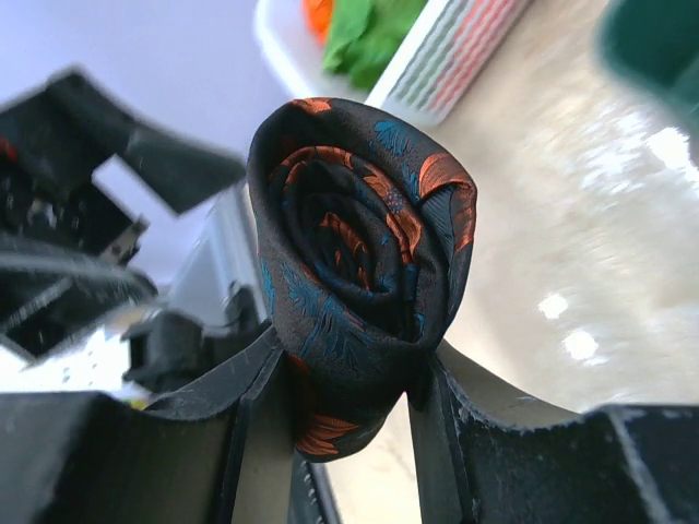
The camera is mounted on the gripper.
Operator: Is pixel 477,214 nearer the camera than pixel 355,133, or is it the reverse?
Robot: Pixel 355,133.
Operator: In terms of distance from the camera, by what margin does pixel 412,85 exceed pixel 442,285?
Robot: 0.196 m.
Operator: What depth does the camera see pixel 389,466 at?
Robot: 0.092 m.
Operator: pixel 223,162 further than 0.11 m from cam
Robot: Yes.
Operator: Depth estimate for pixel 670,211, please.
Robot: 0.244 m.
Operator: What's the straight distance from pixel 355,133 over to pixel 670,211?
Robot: 0.221 m.
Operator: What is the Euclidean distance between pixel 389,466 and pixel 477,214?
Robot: 0.276 m.
